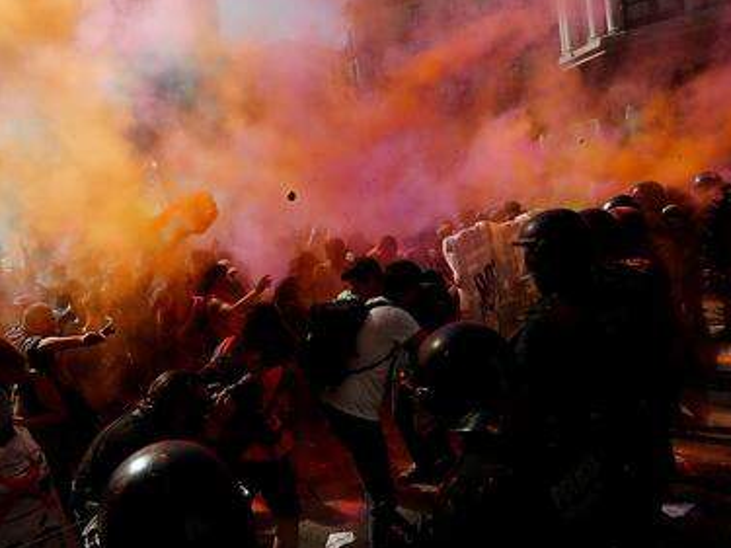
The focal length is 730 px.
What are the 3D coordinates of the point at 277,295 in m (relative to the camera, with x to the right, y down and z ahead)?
(-0.79, 0.19, 6.42)

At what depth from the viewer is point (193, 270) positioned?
24.8ft

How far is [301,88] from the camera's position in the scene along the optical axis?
1408 cm

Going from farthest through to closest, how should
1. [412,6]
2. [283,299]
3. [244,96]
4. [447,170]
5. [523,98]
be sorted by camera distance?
[412,6], [523,98], [447,170], [244,96], [283,299]

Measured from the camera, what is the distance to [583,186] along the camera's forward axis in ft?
62.2

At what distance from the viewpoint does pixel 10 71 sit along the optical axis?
9125 mm

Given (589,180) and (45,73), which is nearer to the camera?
(45,73)

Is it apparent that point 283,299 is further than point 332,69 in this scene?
No

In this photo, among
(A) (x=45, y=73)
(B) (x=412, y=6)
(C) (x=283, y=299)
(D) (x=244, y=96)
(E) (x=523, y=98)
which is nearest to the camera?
(C) (x=283, y=299)

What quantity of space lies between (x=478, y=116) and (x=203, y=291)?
19020 mm

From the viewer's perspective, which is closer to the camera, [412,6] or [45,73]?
[45,73]

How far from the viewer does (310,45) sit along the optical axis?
13.5 m

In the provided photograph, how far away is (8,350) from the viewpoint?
4.23m

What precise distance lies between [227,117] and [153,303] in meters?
6.48

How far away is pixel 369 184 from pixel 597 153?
7391mm

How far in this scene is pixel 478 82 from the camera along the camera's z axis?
25.8m

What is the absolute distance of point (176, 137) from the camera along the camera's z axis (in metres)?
11.8

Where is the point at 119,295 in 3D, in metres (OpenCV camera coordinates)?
(-2.72, 0.24, 7.84)

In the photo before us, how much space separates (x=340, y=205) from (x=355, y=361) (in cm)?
1105

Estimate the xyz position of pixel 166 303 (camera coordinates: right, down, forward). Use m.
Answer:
(-2.00, 0.29, 7.14)

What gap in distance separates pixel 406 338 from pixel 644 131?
17798mm

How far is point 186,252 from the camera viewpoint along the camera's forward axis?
9.31 m

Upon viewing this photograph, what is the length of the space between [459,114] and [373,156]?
8.47 meters
